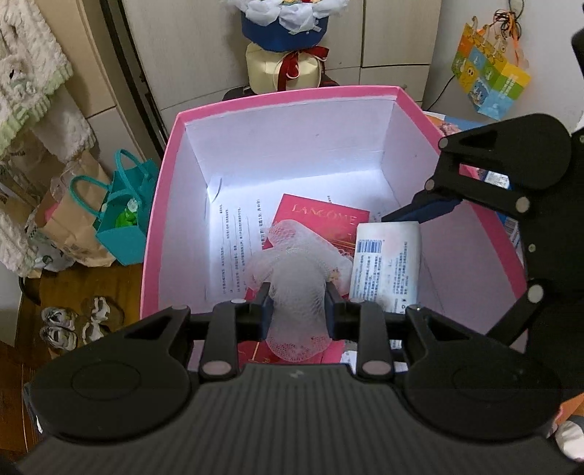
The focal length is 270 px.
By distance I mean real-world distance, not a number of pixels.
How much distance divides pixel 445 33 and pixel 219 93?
2.899ft

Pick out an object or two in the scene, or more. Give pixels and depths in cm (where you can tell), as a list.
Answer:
- pink box (160,204): 15.7 cm
- teal bag (124,219)
- white mesh puff (292,288)

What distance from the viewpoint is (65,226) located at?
0.627m

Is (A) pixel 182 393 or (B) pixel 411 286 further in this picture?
(B) pixel 411 286

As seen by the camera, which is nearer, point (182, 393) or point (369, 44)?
point (182, 393)

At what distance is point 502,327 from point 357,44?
0.952 m

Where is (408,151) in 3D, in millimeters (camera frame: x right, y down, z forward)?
(104, -67, 228)

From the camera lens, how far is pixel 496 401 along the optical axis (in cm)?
3.9

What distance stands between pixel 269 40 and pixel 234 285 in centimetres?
51.3

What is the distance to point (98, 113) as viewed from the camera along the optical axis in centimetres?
74.1

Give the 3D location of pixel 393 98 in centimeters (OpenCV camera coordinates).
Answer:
(9.3, -11.8, 22.3)

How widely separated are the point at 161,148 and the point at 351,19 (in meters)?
0.707

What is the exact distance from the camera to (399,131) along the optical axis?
234 millimetres

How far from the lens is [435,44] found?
0.813 metres

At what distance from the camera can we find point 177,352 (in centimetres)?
7.1

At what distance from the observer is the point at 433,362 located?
57mm

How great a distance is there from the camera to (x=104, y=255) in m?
0.795
